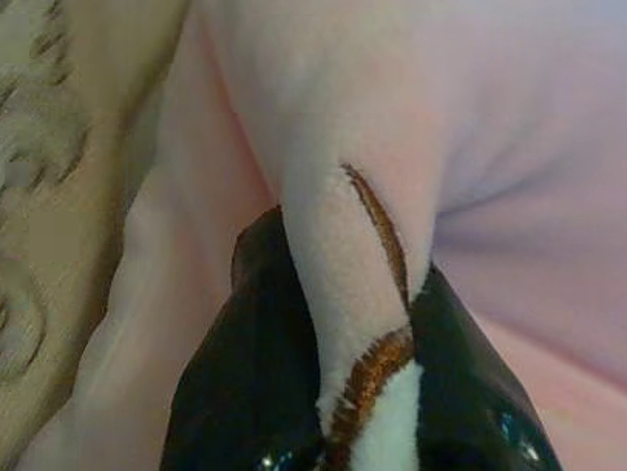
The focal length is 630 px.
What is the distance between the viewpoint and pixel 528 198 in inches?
4.31

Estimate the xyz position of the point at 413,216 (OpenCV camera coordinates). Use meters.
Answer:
(0.011, -0.002, 0.068)

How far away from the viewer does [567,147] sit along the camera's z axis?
11.0 cm

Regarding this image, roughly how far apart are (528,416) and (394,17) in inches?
2.20

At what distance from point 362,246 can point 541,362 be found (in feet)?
0.22

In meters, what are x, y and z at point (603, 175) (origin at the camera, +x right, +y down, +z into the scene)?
(0.052, -0.011, 0.115)

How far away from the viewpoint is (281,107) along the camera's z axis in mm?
86

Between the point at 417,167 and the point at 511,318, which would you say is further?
the point at 511,318

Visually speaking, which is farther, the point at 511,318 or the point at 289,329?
the point at 511,318

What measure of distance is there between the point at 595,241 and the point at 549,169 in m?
0.02

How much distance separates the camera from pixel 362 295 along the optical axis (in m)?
0.06

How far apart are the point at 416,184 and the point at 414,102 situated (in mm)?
13

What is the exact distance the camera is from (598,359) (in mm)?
119

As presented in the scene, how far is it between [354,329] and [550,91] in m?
0.07

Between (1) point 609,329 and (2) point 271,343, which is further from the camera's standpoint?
(1) point 609,329

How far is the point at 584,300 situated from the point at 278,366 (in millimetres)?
77

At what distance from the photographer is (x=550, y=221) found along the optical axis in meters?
0.11

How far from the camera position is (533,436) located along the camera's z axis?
0.07 metres

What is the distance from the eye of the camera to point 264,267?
0.07 meters

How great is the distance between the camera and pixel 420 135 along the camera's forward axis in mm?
74

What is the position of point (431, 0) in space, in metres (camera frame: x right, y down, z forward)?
(0.018, -0.036, 0.094)
